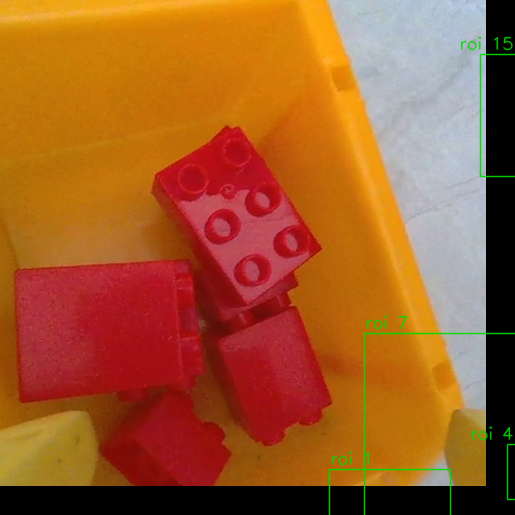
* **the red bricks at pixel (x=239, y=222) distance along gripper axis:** 5.6 centimetres
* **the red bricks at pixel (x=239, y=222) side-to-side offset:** left by 0.9 centimetres
